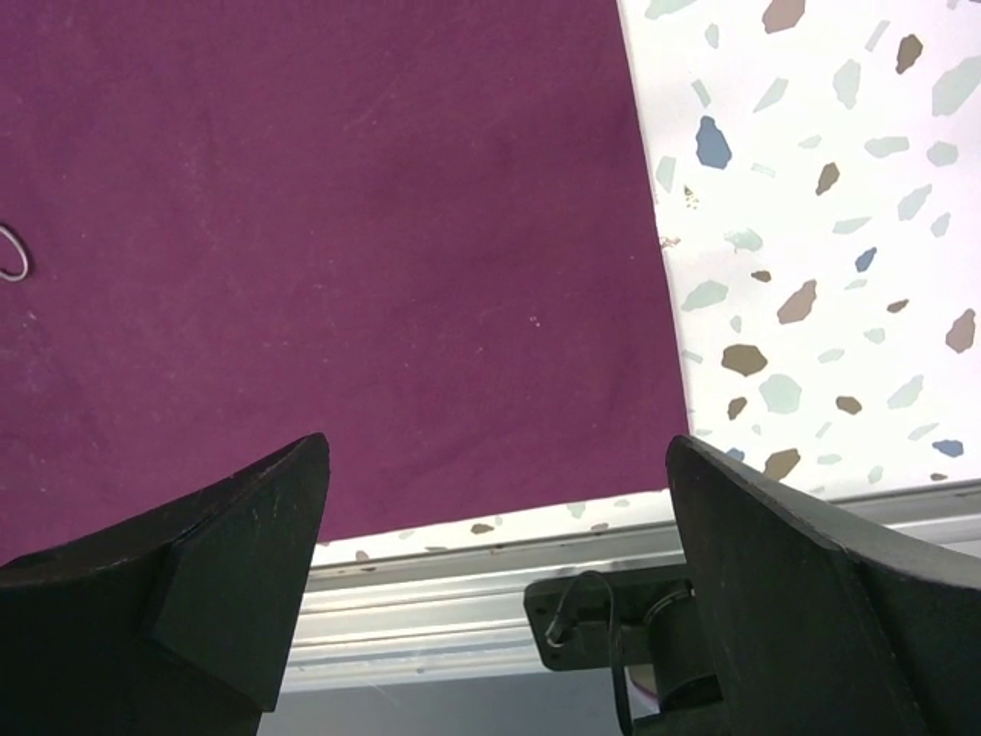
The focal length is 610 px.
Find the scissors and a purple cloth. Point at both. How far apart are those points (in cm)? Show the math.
Scissors: at (8, 233), depth ≈ 28.2 cm
Purple cloth: at (359, 223), depth ≈ 26.7 cm
Difference in the image plane ≈ 17.1 cm
Depth difference = 28.2 − 26.7 = 1.5 cm
Straight-line distance = √(difference in the image plane² + depth difference²) = √(17.1² + 1.5²) = 17.2 cm
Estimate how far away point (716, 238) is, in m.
0.258
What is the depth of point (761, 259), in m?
0.260
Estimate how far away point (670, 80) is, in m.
0.231
